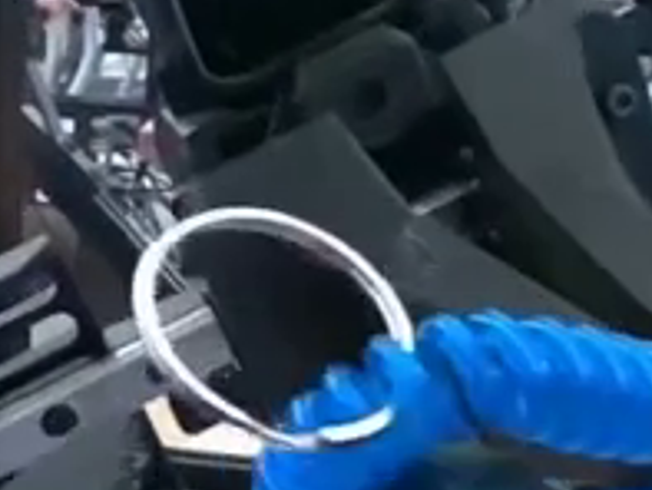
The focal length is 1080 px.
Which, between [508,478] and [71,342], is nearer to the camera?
[508,478]

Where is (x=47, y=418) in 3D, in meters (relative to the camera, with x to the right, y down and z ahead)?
(-0.047, 0.030, 0.178)

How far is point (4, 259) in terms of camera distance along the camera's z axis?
0.600 feet

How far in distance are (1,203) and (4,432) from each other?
0.399 metres

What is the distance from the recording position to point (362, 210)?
162mm

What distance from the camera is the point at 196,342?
18.1 cm

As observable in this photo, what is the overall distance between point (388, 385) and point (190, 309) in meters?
0.092

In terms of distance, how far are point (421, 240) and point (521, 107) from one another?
30 mm

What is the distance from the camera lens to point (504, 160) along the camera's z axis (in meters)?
0.164

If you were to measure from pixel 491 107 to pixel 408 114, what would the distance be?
0.86 inches

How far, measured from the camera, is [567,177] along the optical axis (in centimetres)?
15.8

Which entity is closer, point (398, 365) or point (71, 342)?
point (398, 365)

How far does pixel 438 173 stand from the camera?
193 mm

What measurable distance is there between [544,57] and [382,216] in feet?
0.124

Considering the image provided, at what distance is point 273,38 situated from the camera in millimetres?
196

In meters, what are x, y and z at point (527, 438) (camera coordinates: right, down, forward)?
(0.017, 0.017, 0.097)

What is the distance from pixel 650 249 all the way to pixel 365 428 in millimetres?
60

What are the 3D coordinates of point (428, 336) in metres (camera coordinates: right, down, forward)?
(0.009, 0.008, 0.099)

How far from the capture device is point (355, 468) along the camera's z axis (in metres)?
0.098

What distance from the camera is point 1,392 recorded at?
0.183 meters
